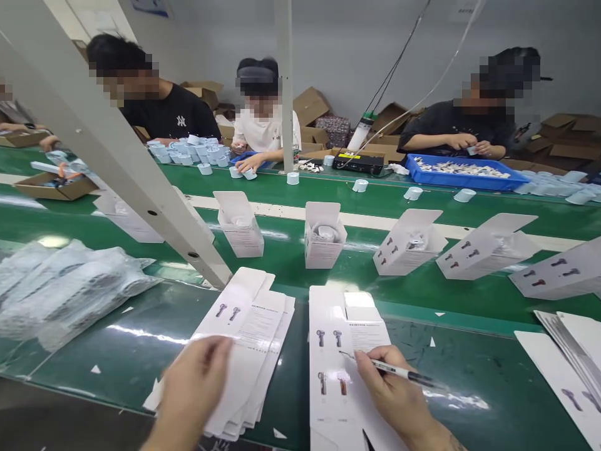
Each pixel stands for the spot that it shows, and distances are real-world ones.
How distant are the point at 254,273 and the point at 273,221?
280 mm

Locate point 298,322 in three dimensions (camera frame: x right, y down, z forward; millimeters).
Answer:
(-4, 275, 426)

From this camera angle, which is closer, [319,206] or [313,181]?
[319,206]

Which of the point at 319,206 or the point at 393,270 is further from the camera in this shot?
the point at 393,270

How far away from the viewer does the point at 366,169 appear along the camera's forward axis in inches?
38.07

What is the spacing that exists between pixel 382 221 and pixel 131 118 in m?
1.703

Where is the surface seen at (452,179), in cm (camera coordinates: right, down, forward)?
(68.0, -27.0, 88.2)

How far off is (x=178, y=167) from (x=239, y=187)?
586 mm

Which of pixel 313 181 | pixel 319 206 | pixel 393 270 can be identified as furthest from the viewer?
pixel 313 181

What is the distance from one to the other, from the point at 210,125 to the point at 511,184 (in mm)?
1639

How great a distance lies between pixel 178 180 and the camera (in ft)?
4.226

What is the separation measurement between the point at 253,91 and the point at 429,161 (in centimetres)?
97.4

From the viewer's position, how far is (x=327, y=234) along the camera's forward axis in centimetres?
42.8

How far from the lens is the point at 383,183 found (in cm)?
89.7

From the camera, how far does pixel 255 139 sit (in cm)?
117.8

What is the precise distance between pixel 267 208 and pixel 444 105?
1.157 meters

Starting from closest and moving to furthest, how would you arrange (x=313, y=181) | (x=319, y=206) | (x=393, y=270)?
(x=319, y=206), (x=393, y=270), (x=313, y=181)

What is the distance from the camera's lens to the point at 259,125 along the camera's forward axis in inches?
43.88

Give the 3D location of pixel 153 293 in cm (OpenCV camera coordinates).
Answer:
(-35.2, 21.7, 47.5)

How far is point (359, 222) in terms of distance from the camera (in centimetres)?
69.4

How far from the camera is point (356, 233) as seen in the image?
1.826m

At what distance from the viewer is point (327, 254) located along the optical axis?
0.460 meters
